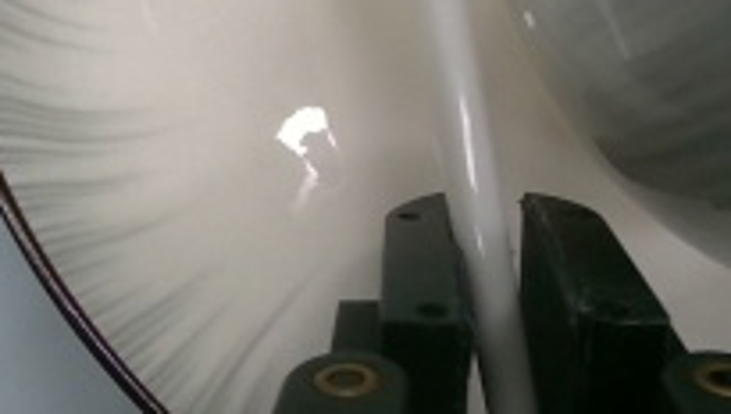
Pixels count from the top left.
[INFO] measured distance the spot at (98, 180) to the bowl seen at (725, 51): 7.1 cm.
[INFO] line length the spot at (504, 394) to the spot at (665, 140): 3.3 cm.
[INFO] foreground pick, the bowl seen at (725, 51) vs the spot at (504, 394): The bowl seen at (725, 51).
